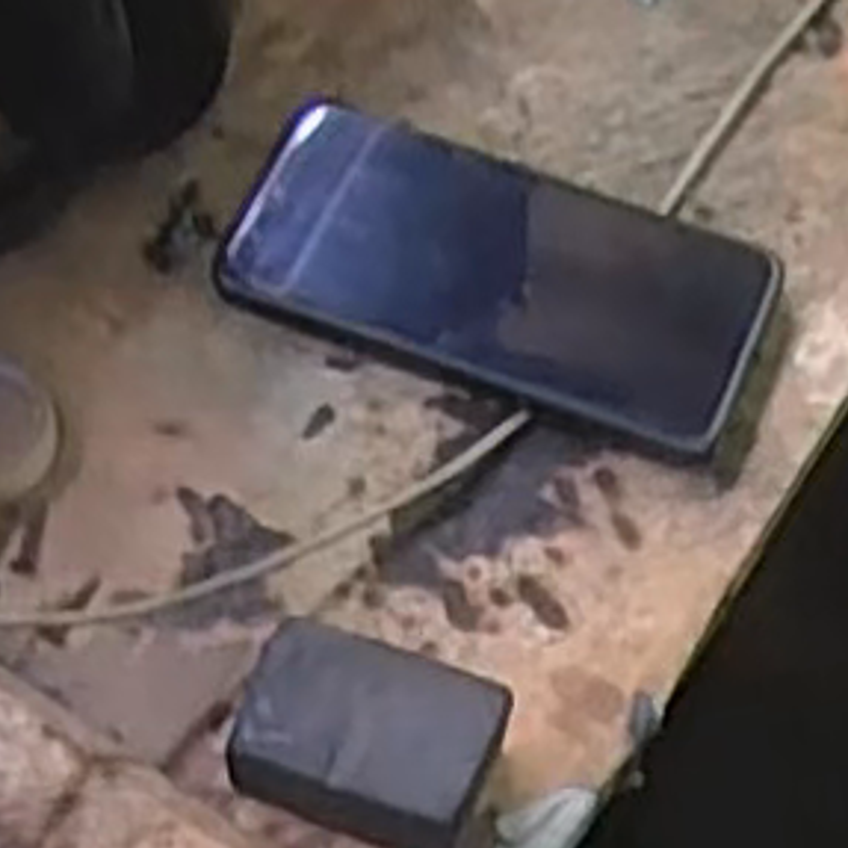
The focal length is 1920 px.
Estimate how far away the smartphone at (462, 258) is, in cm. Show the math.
Opposite edges: (249, 191), (751, 362)
Physical size across the view ≈ 16.3 cm
Size in the image = √((751 − 249)² + (362 − 191)²) = 530 px
Distance from the camera = focal length × physical size / size in the image = 1920 × 16.3 / 530 = 59.0 cm
